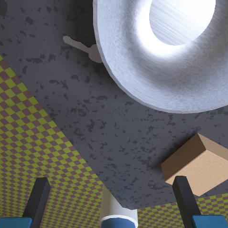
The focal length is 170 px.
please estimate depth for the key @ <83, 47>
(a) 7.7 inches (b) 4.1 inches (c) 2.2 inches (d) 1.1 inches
a
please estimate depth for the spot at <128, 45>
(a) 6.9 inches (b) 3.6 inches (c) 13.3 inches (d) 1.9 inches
a
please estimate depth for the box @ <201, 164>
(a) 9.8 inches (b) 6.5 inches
a
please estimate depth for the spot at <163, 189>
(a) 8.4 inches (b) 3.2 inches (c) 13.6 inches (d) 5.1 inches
c
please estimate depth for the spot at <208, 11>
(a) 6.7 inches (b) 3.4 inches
a
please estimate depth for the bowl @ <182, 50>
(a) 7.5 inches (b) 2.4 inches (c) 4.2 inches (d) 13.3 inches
a
